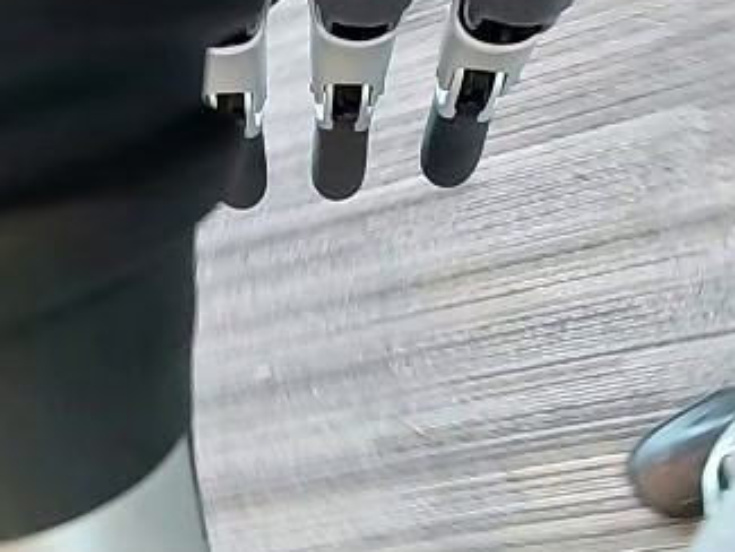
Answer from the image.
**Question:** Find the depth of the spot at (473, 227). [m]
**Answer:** 0.564 metres

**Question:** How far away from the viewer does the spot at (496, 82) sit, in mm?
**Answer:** 156 millimetres

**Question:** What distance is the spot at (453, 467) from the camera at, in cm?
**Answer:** 54.6 centimetres

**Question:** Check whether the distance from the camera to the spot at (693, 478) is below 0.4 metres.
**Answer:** No

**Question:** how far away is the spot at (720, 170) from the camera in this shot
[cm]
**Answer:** 53.7 centimetres

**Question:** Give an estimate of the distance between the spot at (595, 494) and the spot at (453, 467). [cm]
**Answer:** 10.1 centimetres

